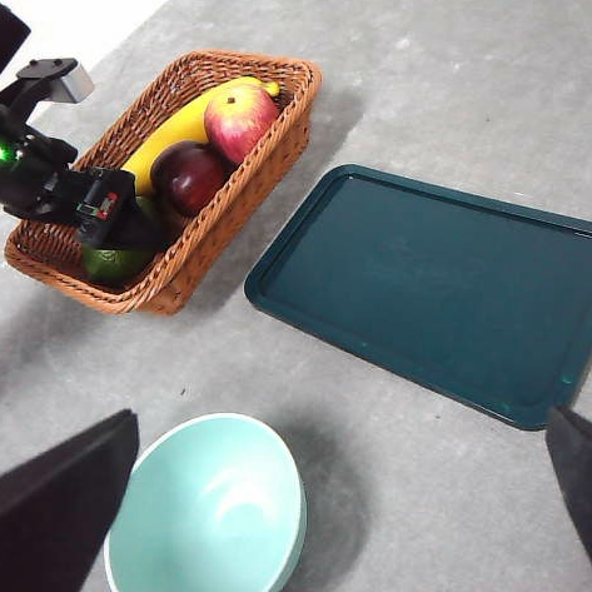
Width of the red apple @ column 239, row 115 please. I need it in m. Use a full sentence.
To fit around the red apple @ column 239, row 115, the fingers should spread 0.066 m.
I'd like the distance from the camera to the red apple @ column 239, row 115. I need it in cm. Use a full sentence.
Along the camera's viewing axis, the red apple @ column 239, row 115 is 49.8 cm out.
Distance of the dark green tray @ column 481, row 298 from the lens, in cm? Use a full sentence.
From where the picture was taken, the dark green tray @ column 481, row 298 is about 40.6 cm away.
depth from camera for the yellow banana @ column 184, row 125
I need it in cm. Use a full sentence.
The range from the camera to the yellow banana @ column 184, row 125 is 55.6 cm.
